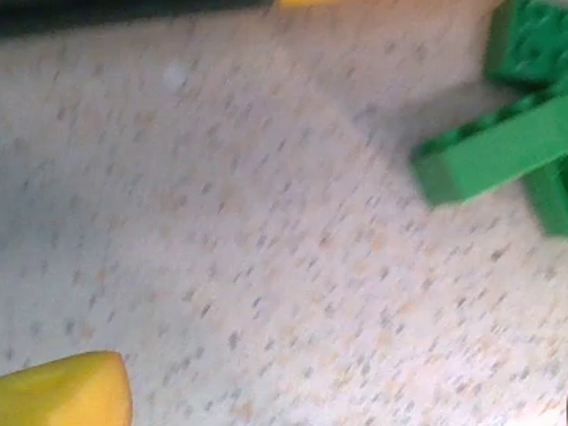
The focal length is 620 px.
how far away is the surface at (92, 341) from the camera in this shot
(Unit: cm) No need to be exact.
Estimated at 21 centimeters.
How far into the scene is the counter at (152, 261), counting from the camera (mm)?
Roughly 217 millimeters from the viewpoint.
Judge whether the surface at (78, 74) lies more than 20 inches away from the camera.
No
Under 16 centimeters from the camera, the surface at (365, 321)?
No
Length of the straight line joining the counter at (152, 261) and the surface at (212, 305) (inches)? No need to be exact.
About 1 inch, straight-line.
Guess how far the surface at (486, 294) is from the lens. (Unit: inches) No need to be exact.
9 inches from the camera.
